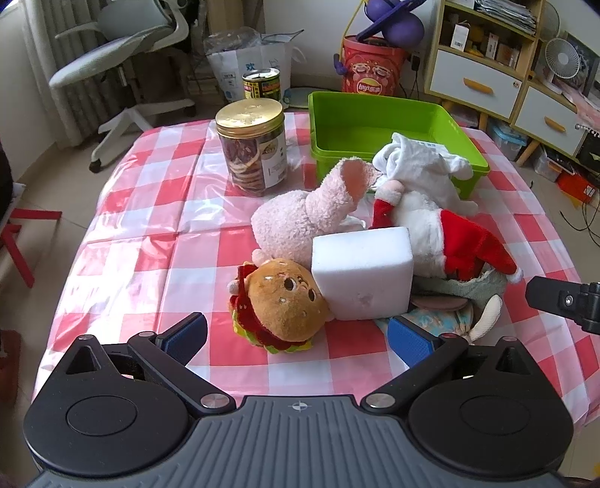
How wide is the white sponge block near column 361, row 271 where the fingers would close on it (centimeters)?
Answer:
Probably around 6.8 cm.
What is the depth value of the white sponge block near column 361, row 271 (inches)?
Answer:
Roughly 7.2 in from the viewpoint.
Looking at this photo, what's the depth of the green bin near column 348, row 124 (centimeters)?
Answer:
That's 47.0 cm.
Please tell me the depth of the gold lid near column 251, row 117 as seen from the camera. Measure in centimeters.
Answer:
Roughly 29.4 cm.
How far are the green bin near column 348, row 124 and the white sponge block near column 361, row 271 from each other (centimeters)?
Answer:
The distance is about 38.4 cm.
